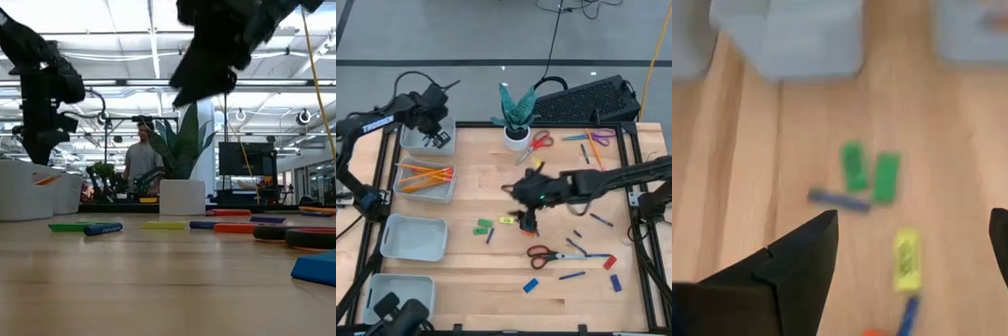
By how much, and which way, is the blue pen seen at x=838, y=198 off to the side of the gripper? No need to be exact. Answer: For the blue pen seen at x=838, y=198: 51 mm left.
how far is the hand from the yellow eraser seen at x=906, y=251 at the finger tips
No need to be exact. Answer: Estimated at 147 mm.
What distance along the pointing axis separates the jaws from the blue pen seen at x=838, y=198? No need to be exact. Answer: 147 mm forward.
